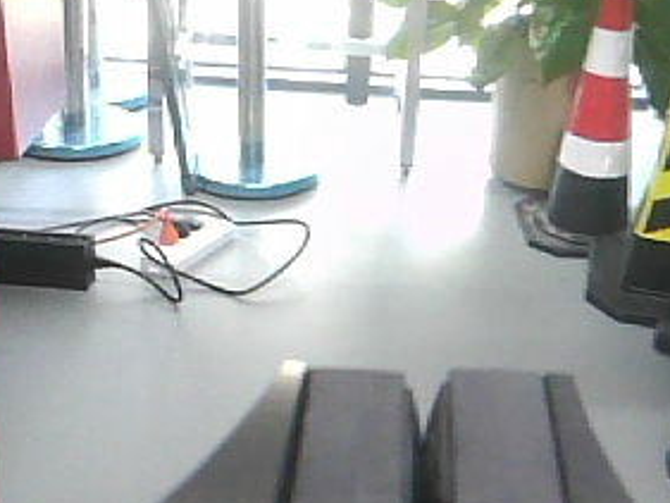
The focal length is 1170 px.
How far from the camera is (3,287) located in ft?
6.65

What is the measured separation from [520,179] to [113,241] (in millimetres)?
857

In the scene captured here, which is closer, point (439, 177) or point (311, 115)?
point (439, 177)

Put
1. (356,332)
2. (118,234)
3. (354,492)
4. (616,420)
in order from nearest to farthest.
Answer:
(354,492)
(616,420)
(356,332)
(118,234)

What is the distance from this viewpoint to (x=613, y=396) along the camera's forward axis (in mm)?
1772

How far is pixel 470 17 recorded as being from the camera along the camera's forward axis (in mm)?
2408

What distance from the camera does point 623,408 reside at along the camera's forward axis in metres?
1.75

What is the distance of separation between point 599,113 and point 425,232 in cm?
40.7

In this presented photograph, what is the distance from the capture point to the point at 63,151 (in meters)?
2.54

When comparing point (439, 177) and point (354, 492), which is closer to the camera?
point (354, 492)

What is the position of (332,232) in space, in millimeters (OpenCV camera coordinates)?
(-5, -38, 2277)

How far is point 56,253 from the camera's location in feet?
6.58

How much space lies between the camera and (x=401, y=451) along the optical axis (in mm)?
101

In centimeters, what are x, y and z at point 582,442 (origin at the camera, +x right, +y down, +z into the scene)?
(2.2, 1.7, 10.4)

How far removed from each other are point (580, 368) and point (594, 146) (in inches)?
20.62

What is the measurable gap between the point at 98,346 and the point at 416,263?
61.3 cm

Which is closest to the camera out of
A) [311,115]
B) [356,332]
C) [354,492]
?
[354,492]

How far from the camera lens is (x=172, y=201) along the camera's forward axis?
2302mm

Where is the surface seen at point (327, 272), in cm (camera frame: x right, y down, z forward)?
(-1.3, 3.7, 211.3)

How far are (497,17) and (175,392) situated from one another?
1.10 m

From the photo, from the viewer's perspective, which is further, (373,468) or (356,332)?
(356,332)

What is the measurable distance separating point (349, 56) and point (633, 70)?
922 mm

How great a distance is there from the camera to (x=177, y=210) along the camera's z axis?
231.1cm
